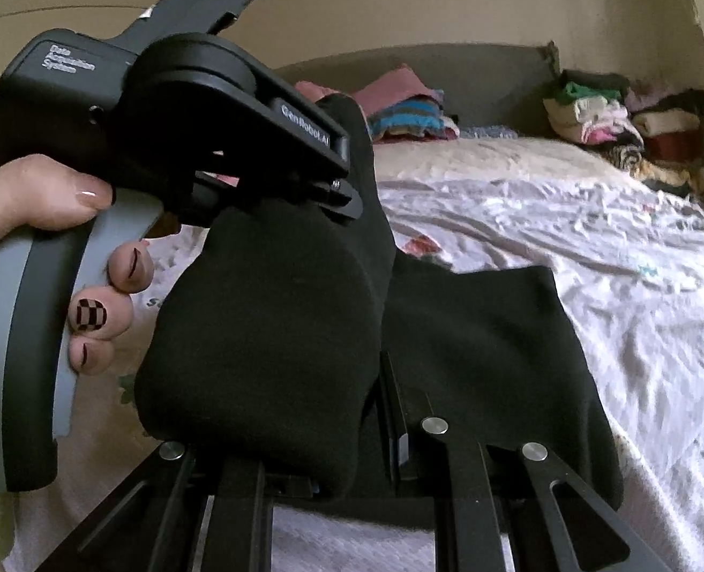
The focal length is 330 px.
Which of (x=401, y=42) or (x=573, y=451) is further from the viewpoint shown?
(x=401, y=42)

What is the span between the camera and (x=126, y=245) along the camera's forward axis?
0.091m

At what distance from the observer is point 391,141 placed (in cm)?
152.8

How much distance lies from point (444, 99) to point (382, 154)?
2.696 ft

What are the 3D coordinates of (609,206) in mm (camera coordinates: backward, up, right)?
(-433, 136, 449)

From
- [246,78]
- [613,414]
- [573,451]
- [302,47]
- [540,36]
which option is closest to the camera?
[246,78]

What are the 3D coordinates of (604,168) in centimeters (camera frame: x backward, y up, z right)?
(-75.4, 36.0, 78.8)

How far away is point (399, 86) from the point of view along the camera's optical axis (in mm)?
1511

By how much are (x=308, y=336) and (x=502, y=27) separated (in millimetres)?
2392

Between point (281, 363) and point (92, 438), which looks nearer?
point (281, 363)

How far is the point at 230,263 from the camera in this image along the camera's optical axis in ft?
0.290

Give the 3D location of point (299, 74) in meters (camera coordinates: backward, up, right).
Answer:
(-1.861, 1.413, -0.352)

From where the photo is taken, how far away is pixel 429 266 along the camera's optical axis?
0.299 m

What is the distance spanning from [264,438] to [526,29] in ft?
8.076

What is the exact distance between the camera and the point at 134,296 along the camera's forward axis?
35.4cm

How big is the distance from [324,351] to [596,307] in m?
0.268

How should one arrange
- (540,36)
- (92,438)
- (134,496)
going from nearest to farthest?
(134,496) < (92,438) < (540,36)

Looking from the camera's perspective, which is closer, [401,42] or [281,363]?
[281,363]

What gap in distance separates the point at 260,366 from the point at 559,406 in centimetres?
14.5

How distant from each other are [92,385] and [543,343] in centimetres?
36.2

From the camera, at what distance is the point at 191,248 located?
18.90 inches

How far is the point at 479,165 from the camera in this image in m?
0.879

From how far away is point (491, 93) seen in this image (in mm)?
1555
